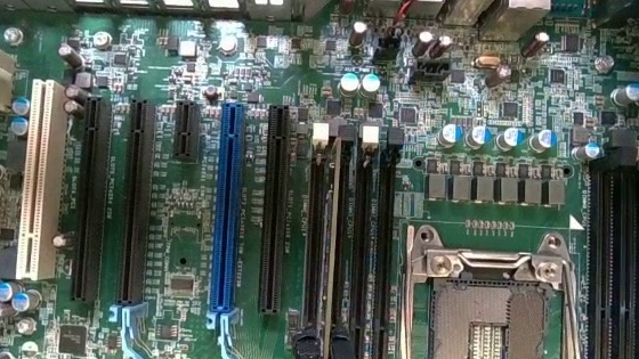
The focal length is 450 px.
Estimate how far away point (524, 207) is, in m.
0.197
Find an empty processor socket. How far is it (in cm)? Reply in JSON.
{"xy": [486, 333], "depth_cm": 19.3}
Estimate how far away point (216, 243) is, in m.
0.189
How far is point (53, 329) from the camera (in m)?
0.198
